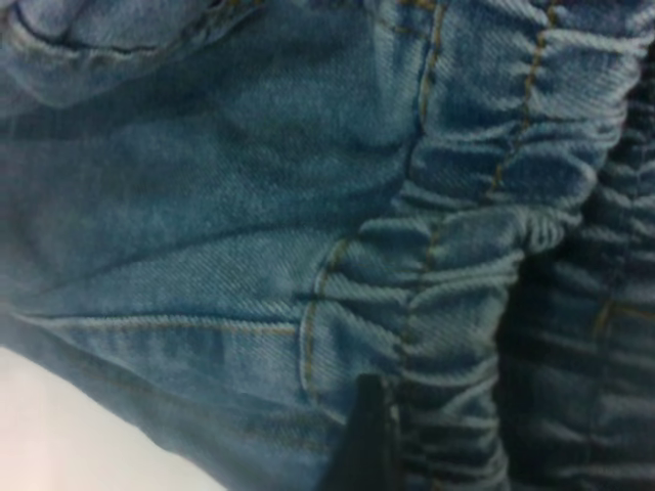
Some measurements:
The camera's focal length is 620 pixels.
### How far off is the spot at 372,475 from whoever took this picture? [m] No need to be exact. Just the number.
0.09

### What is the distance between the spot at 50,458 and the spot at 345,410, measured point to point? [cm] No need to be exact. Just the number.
15

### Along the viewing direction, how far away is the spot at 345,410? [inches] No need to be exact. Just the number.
5

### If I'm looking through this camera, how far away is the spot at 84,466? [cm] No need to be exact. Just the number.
22

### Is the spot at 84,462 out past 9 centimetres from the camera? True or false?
true

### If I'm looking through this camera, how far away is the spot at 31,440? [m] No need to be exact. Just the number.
0.24

